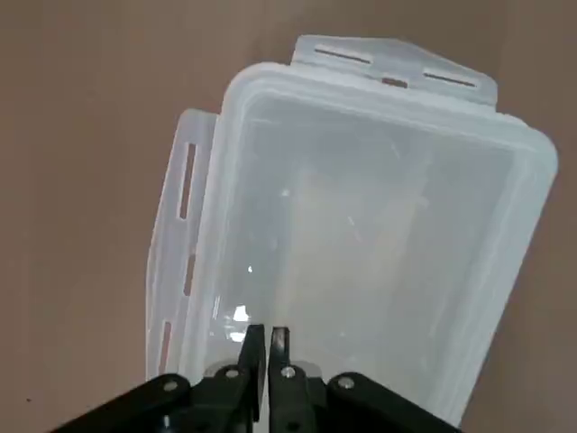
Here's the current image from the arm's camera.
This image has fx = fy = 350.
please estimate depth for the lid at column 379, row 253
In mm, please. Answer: 290 millimetres.
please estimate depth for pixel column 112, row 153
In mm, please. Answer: 280 millimetres.
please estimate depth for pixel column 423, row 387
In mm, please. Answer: 298 millimetres.
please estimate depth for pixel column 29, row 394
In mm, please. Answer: 339 millimetres.
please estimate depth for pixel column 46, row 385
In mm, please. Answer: 336 millimetres.
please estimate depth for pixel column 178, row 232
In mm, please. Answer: 294 millimetres.
